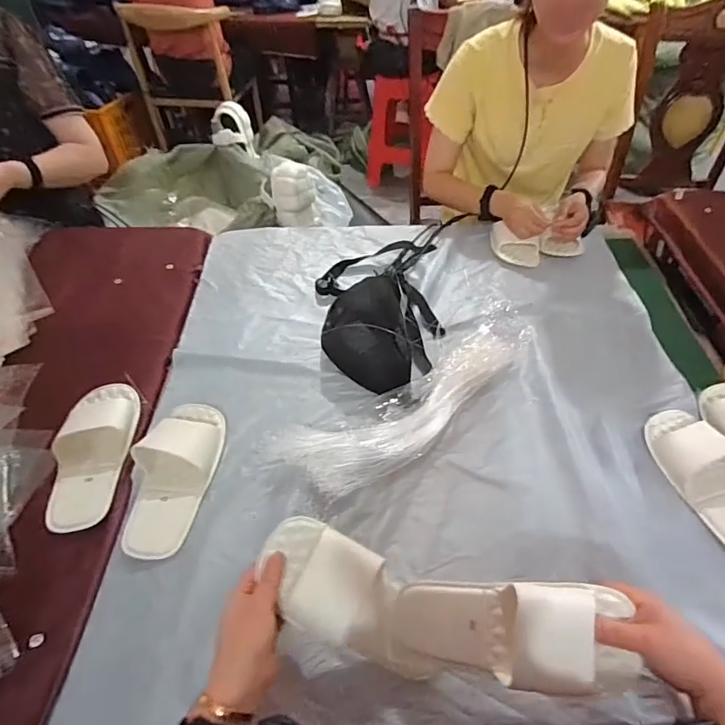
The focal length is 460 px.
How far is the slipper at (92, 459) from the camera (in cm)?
66.2
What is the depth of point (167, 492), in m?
0.61
